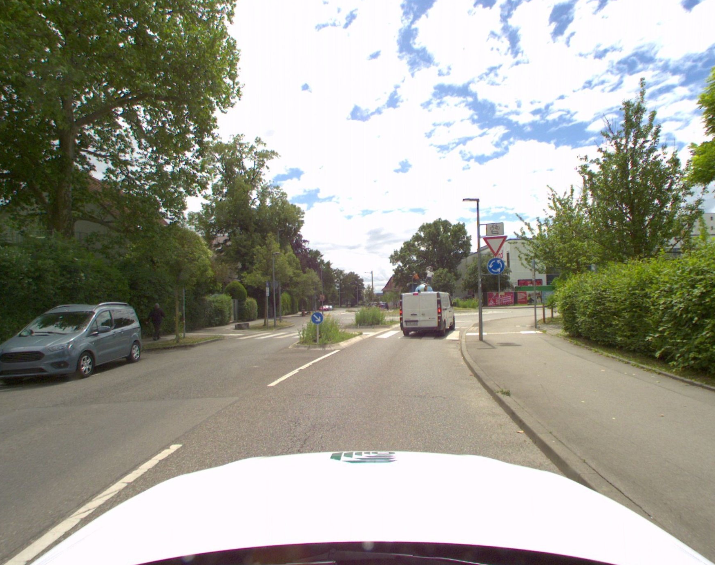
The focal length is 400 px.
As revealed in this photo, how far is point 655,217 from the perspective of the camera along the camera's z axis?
11.6 m

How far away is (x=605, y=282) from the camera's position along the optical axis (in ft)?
32.2

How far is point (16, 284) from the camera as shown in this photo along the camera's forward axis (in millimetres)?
11665

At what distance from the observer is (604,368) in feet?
25.2

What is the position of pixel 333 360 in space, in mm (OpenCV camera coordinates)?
(-640, 2015, 10180)

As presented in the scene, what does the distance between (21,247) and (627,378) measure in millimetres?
16710

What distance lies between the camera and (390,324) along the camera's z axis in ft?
76.2

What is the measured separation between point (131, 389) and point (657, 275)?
1044 centimetres

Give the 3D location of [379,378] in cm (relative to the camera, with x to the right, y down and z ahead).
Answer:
(44, 191, 787)

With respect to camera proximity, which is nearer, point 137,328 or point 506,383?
point 506,383

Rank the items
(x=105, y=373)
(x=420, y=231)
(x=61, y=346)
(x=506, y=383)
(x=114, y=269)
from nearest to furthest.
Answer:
(x=506, y=383) → (x=61, y=346) → (x=105, y=373) → (x=114, y=269) → (x=420, y=231)

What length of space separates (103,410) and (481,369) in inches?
271

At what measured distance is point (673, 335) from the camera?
7.03 meters

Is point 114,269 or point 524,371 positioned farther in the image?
point 114,269

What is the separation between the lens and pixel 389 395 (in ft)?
21.1

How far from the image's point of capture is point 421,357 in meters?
10.8

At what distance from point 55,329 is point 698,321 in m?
14.1

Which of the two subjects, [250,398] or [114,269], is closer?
[250,398]

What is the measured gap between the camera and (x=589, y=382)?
6575mm

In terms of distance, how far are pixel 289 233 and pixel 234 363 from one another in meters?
45.2

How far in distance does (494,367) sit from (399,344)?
5964 mm

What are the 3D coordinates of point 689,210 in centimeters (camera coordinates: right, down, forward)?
(971, -206, 1170)

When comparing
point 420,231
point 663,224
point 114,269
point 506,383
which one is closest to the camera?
point 506,383
